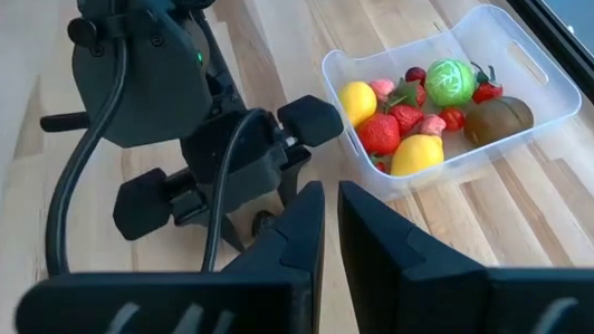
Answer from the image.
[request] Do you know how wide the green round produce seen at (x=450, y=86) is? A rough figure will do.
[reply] 48 mm
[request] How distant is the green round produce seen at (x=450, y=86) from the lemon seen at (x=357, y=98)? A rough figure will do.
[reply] 93 mm
